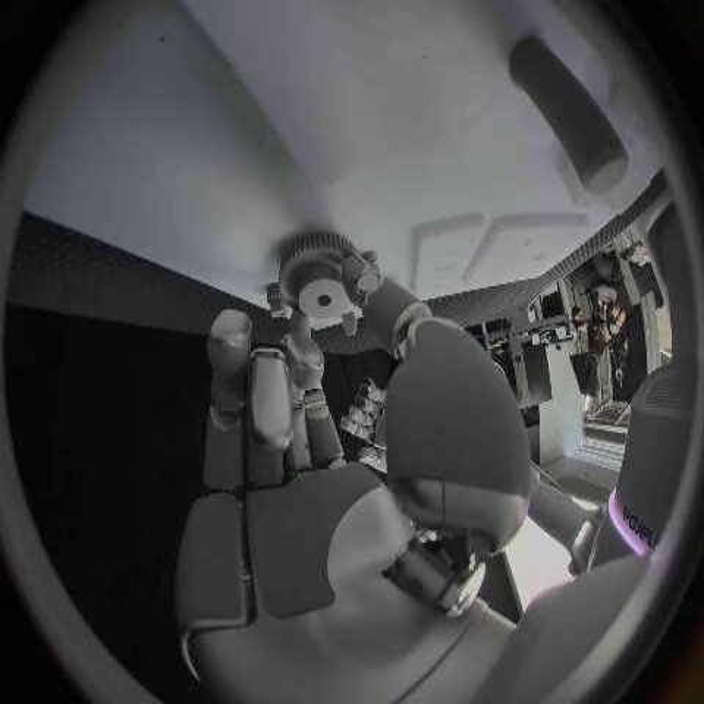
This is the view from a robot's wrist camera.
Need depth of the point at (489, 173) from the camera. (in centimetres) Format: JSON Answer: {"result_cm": 7.5}
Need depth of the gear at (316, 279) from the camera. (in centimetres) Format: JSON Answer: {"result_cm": 11.7}
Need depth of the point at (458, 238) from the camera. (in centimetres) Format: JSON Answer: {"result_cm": 12.4}
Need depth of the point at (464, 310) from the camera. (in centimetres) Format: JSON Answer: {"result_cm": 38.2}
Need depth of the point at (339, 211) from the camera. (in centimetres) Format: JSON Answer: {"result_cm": 10.2}
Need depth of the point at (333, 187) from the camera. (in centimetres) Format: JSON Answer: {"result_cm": 8.5}
